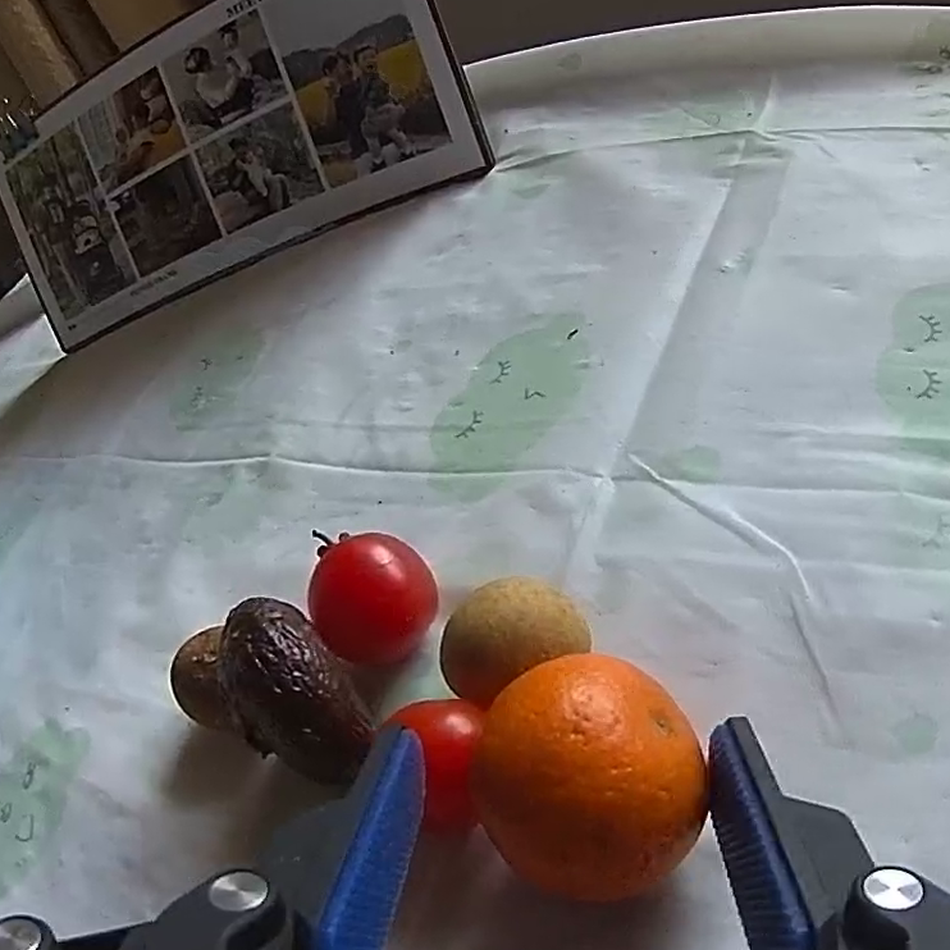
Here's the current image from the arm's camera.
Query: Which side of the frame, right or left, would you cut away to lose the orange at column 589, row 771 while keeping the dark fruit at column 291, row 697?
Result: right
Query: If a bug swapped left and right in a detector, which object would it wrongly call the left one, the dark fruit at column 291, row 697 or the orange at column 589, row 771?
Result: the orange
